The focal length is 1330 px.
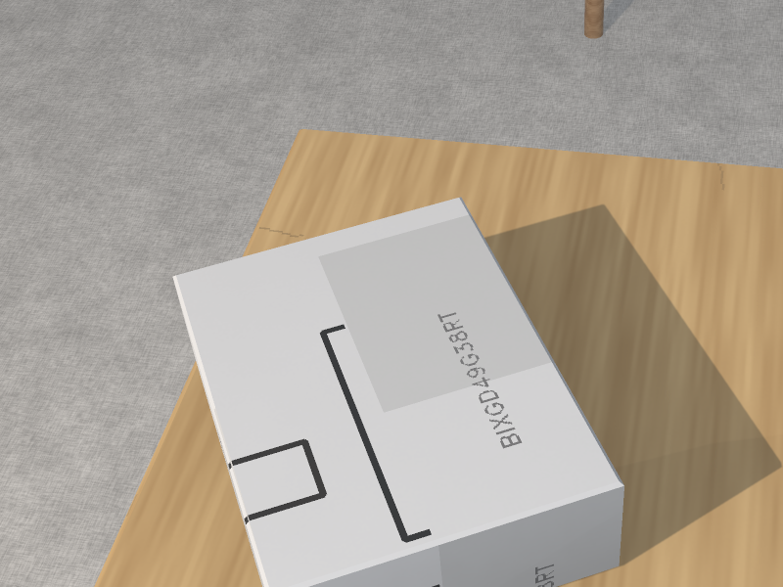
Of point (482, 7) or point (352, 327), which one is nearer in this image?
point (352, 327)

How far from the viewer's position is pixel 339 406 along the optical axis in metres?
0.270

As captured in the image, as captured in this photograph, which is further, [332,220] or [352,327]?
[332,220]

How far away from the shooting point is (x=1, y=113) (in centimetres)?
194.8

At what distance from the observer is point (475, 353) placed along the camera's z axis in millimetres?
277

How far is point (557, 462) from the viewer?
0.837 ft

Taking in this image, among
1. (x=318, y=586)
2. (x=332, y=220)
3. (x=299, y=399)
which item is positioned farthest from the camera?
(x=332, y=220)

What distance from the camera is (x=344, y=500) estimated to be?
0.253 meters

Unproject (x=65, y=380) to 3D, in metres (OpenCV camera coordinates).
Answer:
(-0.383, 0.102, 1.559)

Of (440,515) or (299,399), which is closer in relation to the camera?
(440,515)

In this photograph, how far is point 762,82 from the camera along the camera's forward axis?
6.074 ft

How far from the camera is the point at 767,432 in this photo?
11.48 inches

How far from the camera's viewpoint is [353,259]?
0.300 m

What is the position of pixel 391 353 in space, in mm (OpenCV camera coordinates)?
(0, 13, 279)

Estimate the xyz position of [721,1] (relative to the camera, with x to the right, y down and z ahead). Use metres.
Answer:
(0.497, -0.440, 2.001)

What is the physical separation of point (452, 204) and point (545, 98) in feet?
5.216

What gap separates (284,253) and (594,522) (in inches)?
3.76

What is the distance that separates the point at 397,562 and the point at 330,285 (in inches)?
2.89

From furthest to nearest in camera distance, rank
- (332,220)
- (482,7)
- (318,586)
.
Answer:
(482,7)
(332,220)
(318,586)

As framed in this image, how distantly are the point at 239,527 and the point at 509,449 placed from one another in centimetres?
6.5

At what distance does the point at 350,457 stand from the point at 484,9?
1.845 m

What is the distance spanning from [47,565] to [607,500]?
1215mm

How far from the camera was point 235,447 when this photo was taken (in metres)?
0.264
